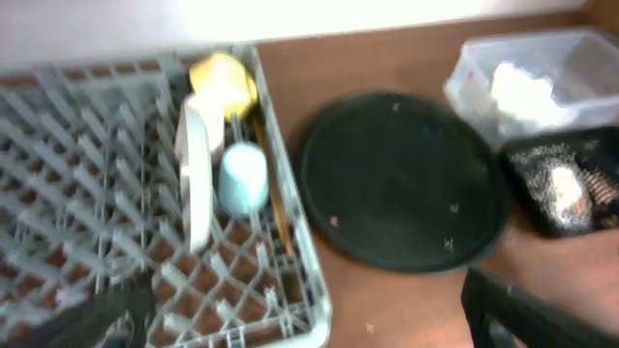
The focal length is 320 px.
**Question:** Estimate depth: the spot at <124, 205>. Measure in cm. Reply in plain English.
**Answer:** Approximately 40.2 centimeters.

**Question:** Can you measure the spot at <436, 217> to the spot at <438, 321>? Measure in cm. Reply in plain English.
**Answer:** It comes to 15.4 centimeters.

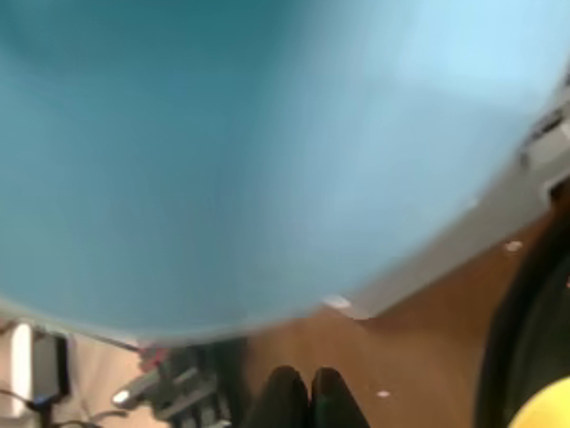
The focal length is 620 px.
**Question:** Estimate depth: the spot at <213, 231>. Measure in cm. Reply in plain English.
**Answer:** Approximately 8.2 centimeters.

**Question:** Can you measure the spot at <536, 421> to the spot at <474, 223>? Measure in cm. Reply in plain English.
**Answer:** It comes to 12.4 centimeters.

